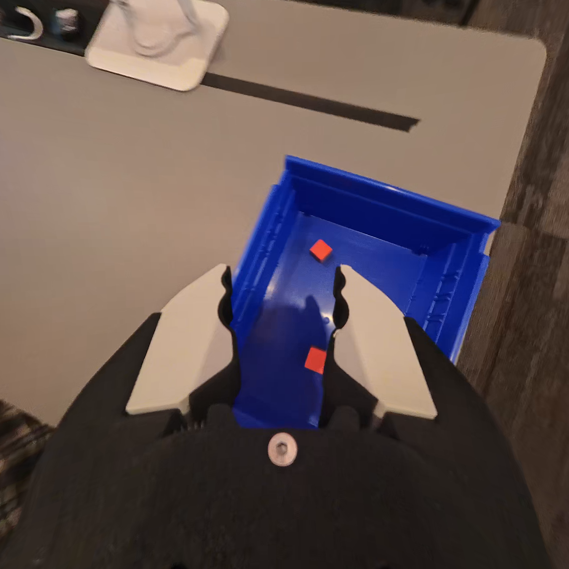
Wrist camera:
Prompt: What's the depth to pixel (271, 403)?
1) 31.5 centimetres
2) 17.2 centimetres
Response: 1

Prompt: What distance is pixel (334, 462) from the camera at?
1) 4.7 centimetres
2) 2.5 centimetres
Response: 1

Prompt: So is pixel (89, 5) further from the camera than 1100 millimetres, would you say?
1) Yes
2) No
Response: 2

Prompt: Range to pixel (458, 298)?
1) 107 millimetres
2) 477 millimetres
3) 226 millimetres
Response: 3

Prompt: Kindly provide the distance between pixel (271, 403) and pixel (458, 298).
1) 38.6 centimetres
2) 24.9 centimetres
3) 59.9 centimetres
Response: 2

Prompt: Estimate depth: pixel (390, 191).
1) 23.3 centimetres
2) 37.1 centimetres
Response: 1

